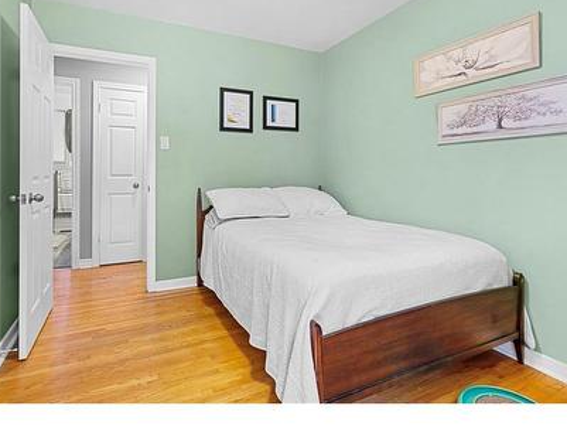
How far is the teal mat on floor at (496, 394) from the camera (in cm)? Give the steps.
Opposite edges: (456, 399), (533, 399)
Real size ≈ 34.1 cm
Size in the image = 533 - 456 = 77 px
Focal length ≈ 320 px
Depth = focal length · real size / size in the image = 320 · 34.1 / 77 = 141.7 cm
